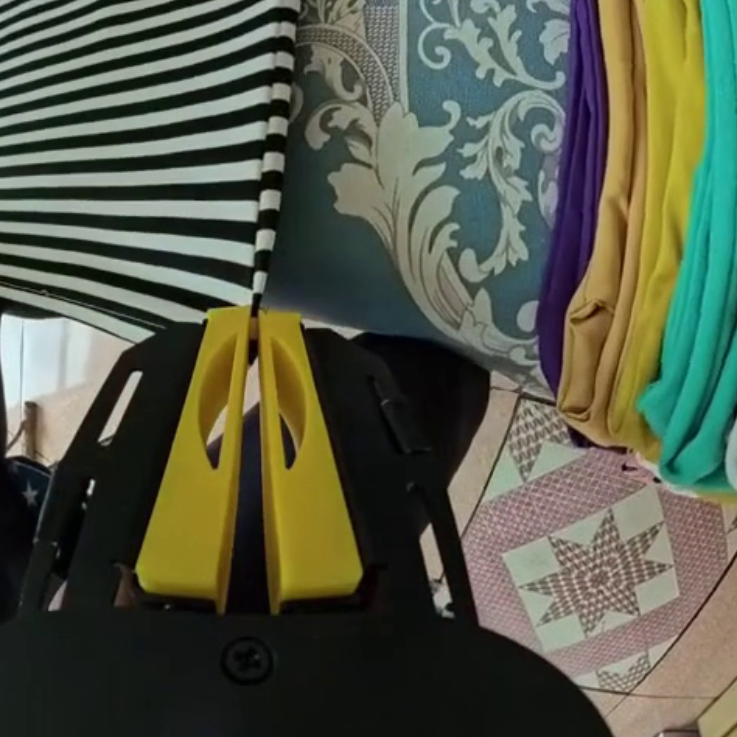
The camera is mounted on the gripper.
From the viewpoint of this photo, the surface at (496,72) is 0.209 m away.
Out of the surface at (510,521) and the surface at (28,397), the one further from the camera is the surface at (28,397).
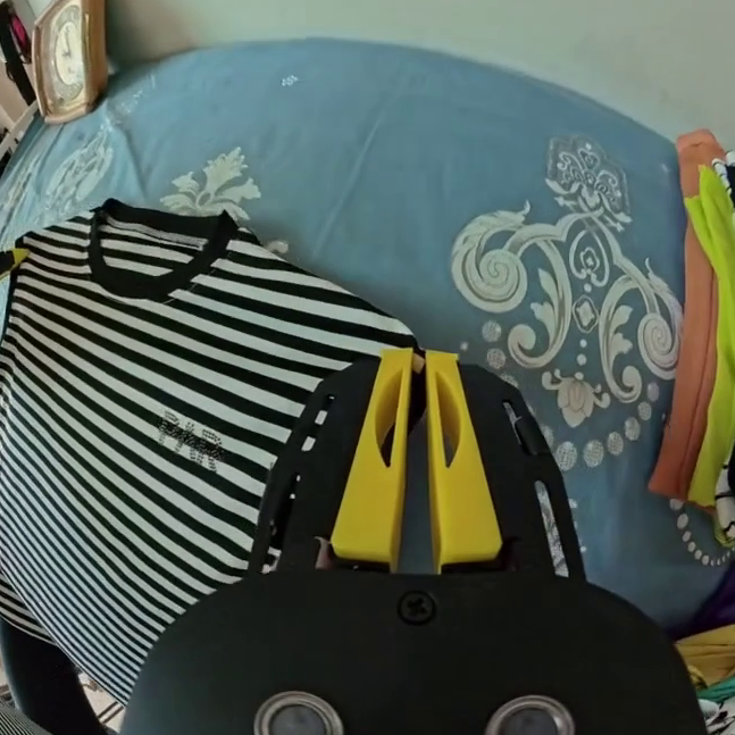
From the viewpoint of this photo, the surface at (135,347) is 0.285 m away.
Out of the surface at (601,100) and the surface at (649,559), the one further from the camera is the surface at (601,100).
